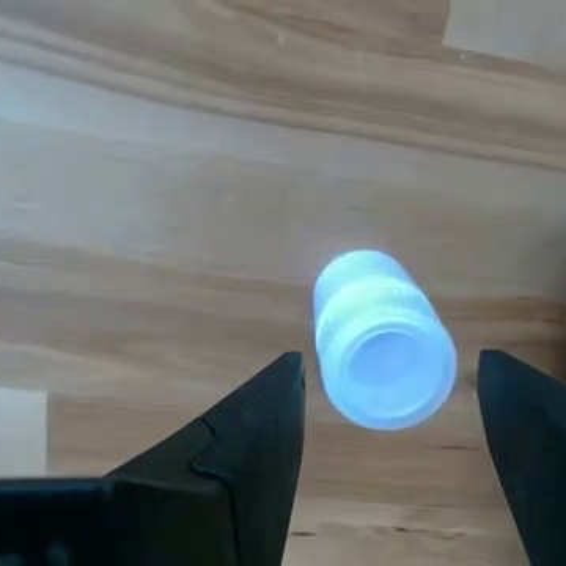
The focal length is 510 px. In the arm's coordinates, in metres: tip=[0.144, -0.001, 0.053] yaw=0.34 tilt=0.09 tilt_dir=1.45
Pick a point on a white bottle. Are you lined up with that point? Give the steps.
White bottle: at (379, 340)
Spot straight below the gripper: (393, 351)
Offset right in the image ≈ -0.003 m
Offset up in the image ≈ 0.003 m
Image right, in the arm's axes = (cos(yaw), sin(yaw)) = (cos(0.34), sin(0.34)) = (0.943, 0.333)
Image up, in the arm's axes = (-sin(yaw), cos(yaw)) = (-0.333, 0.943)
Move = offset right × image right + offset up × image up = -0.003 × (0.943, 0.333) + 0.003 × (-0.333, 0.943) = (-0.004, 0.002) m
Target = tip + move = (0.144, -0.001) + (-0.004, 0.002) = (0.140, 0.001) m
Distance to move = √((-0.004)² + 0.002²) = 0.004 m
Lined up (within 0.02 m)? 0.004 < 0.02, so yes
